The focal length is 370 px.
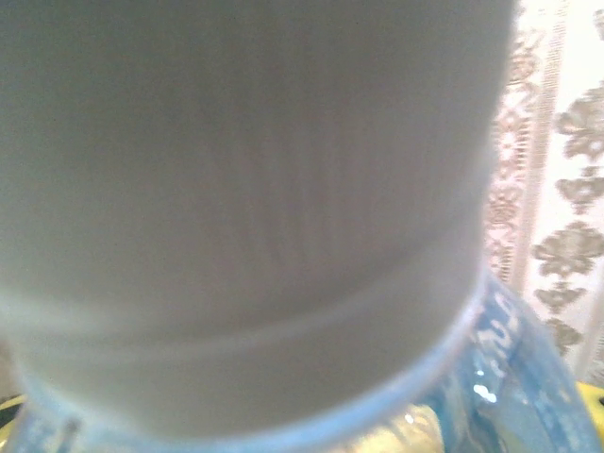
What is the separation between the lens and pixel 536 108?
29.9 cm

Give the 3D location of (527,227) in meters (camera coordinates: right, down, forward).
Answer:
(0.220, 0.001, 0.361)

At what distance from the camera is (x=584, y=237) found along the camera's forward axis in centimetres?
35.8

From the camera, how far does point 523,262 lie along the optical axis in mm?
384

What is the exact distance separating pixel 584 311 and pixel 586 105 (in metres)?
0.241

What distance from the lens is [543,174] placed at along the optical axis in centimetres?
32.9

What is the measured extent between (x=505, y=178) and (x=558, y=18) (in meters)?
0.129

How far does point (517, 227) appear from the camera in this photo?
36.2 centimetres

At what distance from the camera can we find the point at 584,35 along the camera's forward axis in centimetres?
26.8

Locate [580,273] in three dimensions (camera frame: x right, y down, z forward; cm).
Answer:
(28.9, 4.8, 38.1)

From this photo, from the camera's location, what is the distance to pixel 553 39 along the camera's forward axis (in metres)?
0.272

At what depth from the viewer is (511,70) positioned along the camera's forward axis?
0.947 ft
